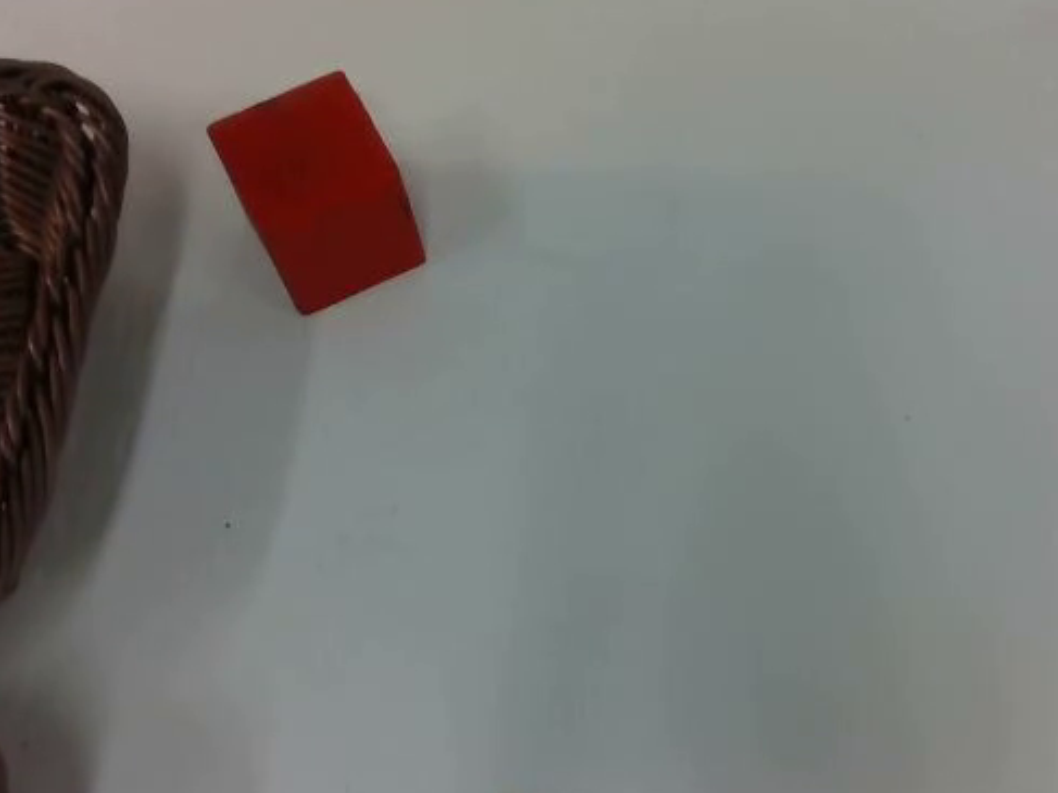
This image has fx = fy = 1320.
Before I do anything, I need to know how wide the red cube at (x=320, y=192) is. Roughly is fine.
Width-wise, the red cube at (x=320, y=192) comes in at 5 centimetres.
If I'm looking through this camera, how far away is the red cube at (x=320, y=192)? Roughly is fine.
Along the camera's viewing axis, the red cube at (x=320, y=192) is 42 centimetres out.
